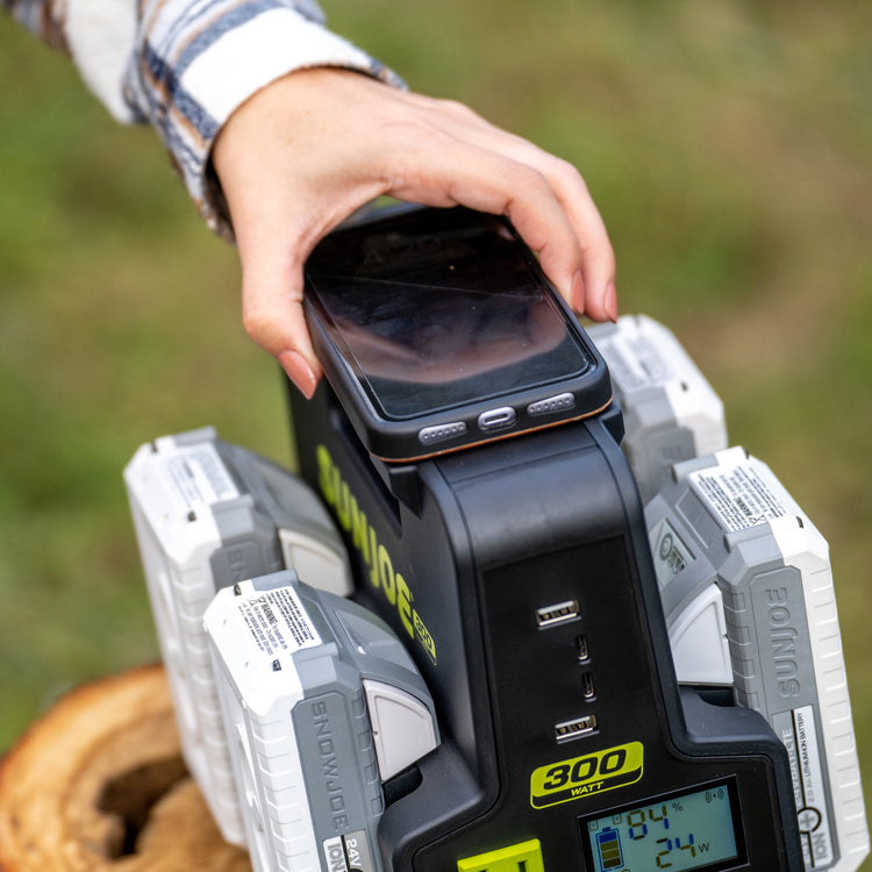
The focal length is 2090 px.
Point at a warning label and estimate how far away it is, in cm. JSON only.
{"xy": [738, 497], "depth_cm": 62.3}
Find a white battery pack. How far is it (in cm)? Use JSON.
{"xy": [208, 554], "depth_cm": 64.3}
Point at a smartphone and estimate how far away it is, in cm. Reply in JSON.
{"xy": [444, 333], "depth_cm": 60.1}
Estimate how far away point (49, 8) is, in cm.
74.7
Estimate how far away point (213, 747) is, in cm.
67.3
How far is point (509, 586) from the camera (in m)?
0.560
